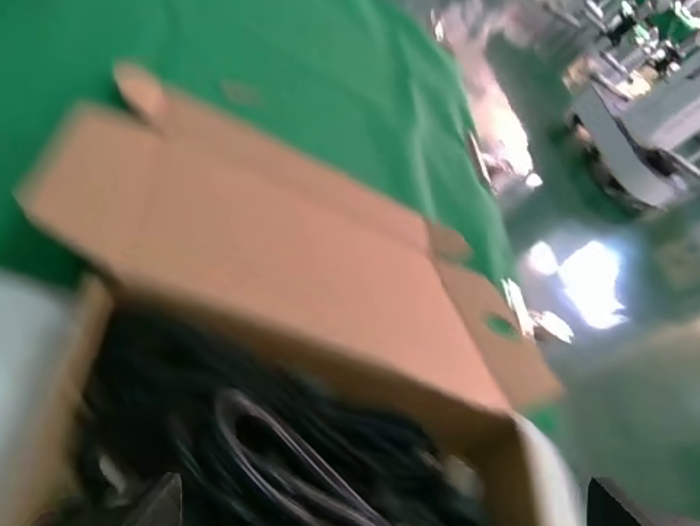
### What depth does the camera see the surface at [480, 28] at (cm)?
393.1 centimeters.

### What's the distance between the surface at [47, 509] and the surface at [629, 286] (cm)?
302.6 centimeters.

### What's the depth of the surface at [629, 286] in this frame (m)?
2.841 meters.

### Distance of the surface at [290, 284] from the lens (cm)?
30.6 centimeters.

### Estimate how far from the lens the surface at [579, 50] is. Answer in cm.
516.9 centimeters.

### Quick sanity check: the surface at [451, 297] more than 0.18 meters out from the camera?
Yes.

